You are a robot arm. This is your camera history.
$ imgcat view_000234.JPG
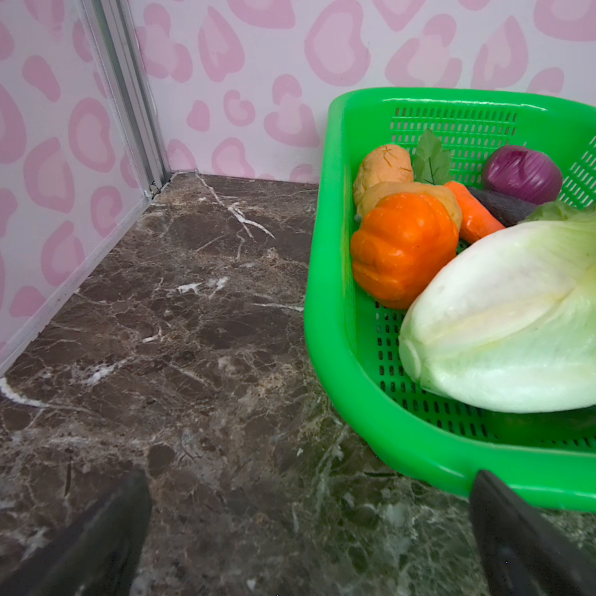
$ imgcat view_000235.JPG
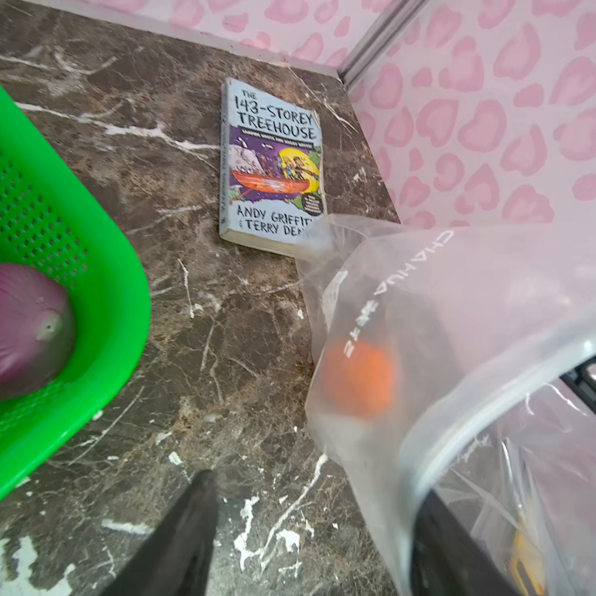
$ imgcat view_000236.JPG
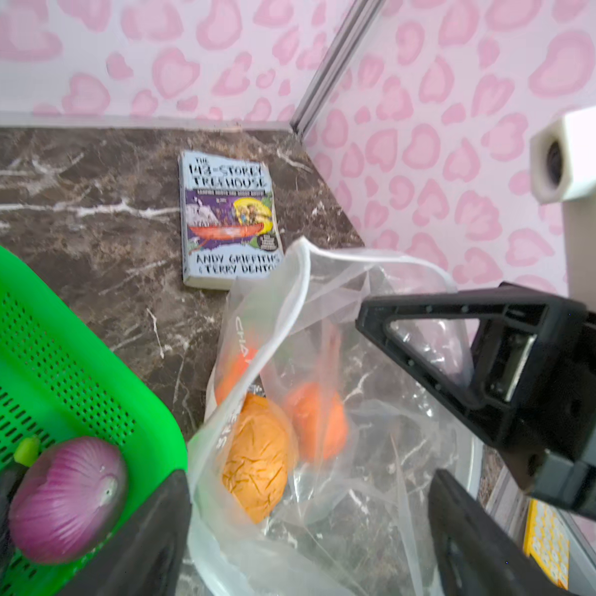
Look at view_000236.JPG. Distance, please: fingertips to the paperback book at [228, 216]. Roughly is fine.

About 16 inches.

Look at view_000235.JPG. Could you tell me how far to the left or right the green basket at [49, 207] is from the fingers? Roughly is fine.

Left 6 inches.

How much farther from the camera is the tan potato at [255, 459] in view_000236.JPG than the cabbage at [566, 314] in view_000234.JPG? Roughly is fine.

4 inches.

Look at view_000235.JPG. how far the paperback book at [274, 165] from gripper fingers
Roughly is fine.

About 14 inches.

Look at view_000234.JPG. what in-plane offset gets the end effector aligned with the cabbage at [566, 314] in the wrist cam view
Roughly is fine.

Right 5 inches; up 1 inch.

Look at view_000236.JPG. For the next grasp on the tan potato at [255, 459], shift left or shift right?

Left.

